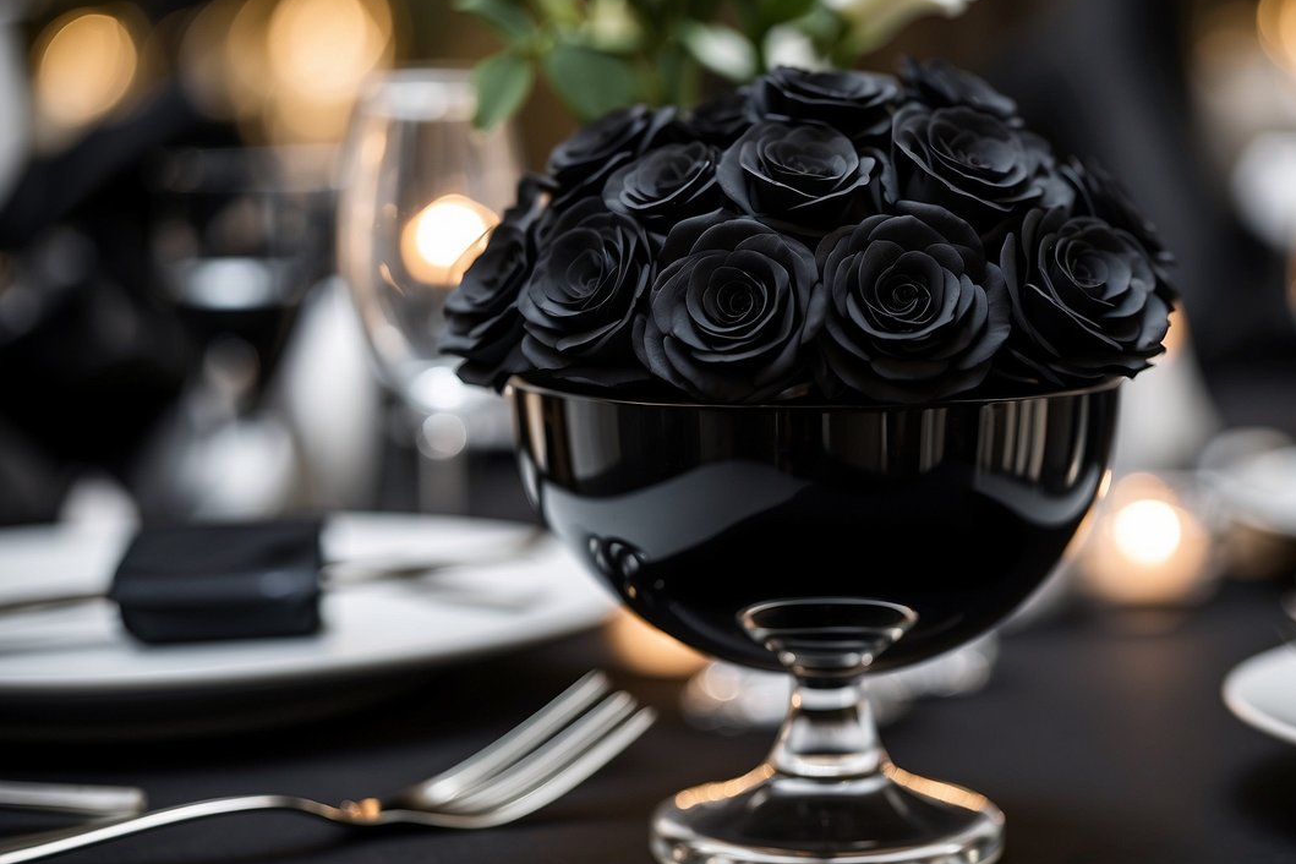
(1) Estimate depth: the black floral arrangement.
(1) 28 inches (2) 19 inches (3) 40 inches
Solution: (1) 28 inches
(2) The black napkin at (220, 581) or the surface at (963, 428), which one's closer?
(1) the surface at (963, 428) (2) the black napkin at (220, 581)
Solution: (1) the surface at (963, 428)
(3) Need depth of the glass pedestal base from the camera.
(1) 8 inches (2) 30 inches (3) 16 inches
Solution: (2) 30 inches
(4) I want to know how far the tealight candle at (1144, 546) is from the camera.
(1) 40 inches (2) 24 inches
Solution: (1) 40 inches
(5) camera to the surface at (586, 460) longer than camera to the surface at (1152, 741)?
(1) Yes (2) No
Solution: (2) No
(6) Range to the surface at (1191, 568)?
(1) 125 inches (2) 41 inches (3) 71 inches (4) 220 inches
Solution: (2) 41 inches
